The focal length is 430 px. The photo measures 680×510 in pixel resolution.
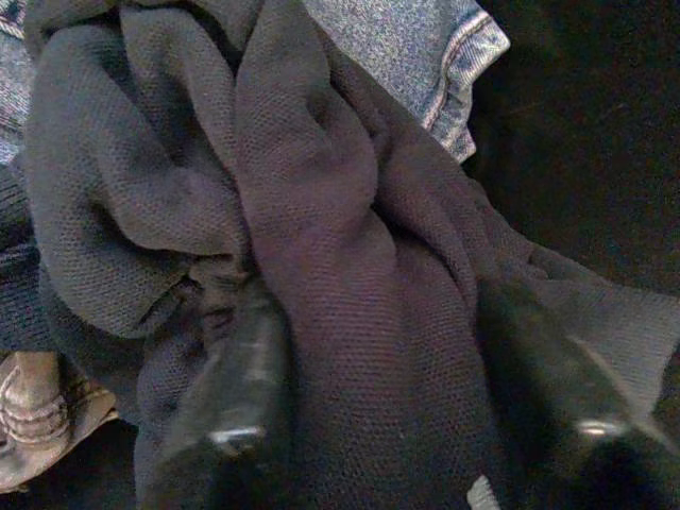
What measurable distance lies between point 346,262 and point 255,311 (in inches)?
0.73

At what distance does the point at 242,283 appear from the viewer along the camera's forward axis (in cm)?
8.8

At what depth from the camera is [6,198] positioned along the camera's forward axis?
9.6 cm

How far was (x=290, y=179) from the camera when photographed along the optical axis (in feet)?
0.256

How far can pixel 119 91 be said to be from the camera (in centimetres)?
8.8

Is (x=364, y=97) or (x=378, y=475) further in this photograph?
(x=364, y=97)

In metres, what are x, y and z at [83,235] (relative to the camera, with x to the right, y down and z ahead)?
(-0.050, -0.004, 0.082)

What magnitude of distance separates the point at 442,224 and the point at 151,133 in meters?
0.063

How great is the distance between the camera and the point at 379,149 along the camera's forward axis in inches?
3.98

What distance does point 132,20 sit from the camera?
88 mm

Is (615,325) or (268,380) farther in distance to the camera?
(615,325)

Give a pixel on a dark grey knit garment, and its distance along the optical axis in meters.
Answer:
[341,267], 0.074 meters

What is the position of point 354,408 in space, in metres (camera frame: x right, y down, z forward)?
(0.002, 0.023, 0.065)

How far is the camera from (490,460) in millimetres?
71

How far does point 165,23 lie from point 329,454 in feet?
0.288

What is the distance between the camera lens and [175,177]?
84mm

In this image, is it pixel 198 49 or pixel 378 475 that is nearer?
pixel 378 475

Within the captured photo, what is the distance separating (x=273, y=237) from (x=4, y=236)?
6.7 centimetres
